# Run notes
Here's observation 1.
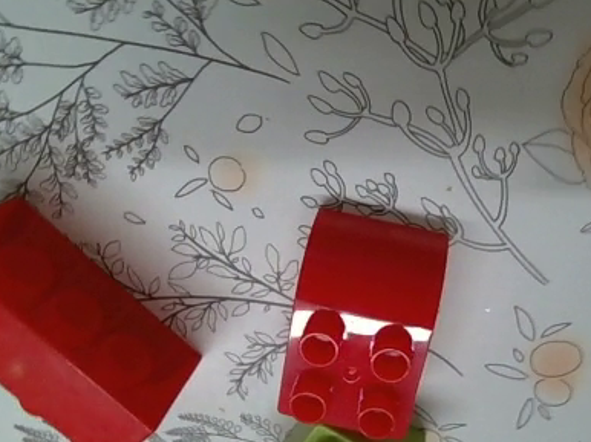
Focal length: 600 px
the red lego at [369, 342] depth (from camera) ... 133 millimeters
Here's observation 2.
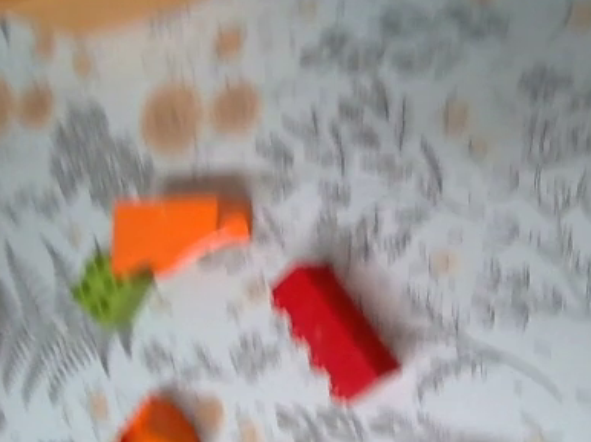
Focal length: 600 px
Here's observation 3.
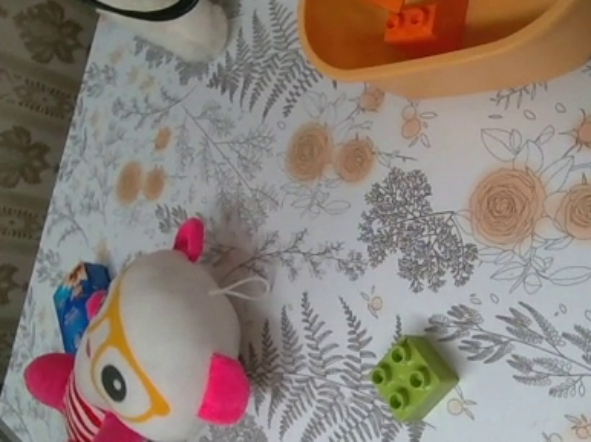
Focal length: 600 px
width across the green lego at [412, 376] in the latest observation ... 37 millimeters
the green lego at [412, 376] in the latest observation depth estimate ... 294 millimeters
